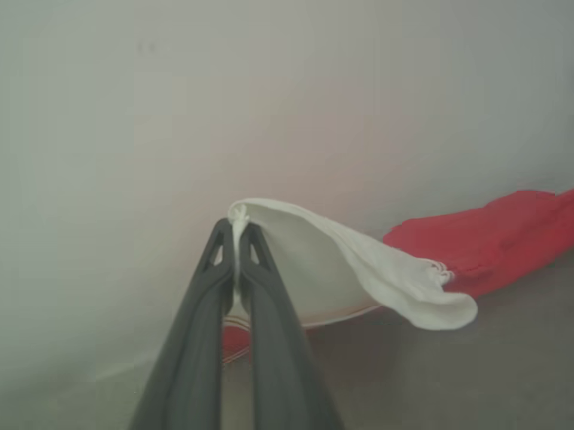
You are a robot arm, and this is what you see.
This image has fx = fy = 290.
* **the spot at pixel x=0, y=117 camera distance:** 22 centimeters
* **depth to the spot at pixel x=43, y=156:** 25 centimeters
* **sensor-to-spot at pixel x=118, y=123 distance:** 26 centimeters
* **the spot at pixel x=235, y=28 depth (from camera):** 28 centimeters
